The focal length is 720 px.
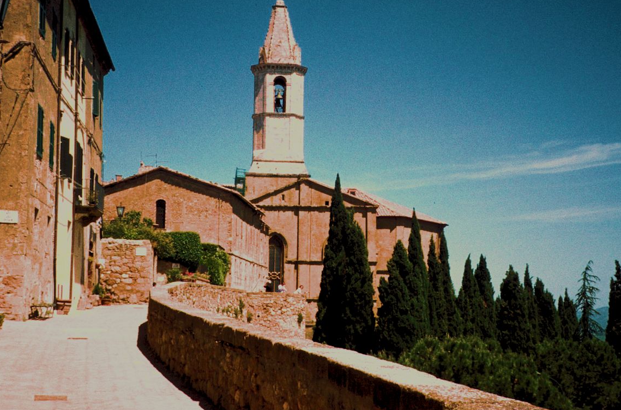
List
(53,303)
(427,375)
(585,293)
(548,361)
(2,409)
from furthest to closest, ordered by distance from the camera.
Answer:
(585,293) → (548,361) → (53,303) → (2,409) → (427,375)

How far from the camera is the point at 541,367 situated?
34.1 m

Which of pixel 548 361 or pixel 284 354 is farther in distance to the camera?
pixel 548 361

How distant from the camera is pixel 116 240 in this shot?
98.7 feet

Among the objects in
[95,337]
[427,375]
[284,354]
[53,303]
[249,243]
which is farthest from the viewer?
[249,243]

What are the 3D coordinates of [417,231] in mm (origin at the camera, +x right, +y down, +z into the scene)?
(7673, 1880, 51297)

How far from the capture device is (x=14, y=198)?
17874 millimetres

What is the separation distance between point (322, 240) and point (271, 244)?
4.41 meters

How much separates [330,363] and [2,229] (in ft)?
47.6

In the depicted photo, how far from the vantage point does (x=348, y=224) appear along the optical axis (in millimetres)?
41116

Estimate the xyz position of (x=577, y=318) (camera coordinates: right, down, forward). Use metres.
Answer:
(21.42, 9.11, 57.12)

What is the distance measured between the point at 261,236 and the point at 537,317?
21.4m

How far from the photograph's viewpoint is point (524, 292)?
159 ft

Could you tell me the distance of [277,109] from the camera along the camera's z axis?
65269 millimetres

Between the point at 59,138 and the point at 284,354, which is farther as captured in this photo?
the point at 59,138

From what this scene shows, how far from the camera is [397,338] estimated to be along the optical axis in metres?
36.3

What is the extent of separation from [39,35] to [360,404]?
55.8 feet

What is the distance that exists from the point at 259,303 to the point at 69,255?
11133mm

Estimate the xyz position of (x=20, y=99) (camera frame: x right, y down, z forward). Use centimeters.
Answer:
(-722, -262, 1806)

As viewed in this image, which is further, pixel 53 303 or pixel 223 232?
pixel 223 232

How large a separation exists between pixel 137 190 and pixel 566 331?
1299 inches

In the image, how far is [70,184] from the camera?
79.3 ft

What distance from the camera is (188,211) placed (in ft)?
132
